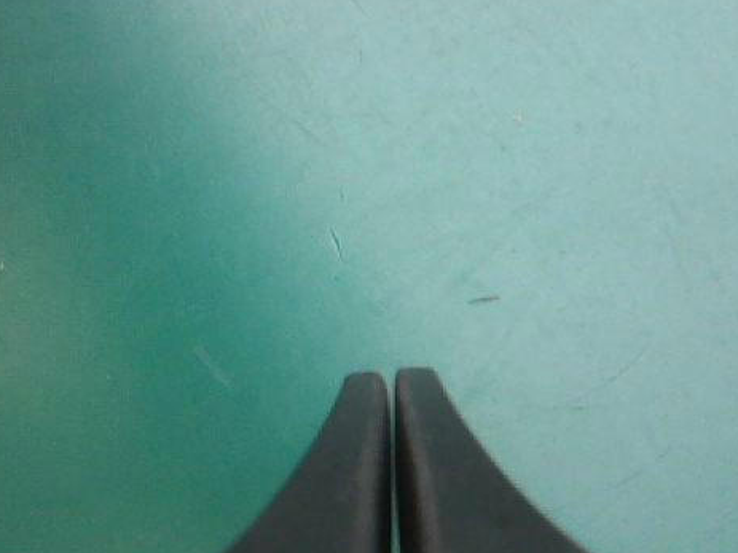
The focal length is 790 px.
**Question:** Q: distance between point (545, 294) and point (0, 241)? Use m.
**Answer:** 0.181

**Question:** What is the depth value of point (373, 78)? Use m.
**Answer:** 0.269

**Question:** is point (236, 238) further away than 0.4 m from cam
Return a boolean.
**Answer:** false

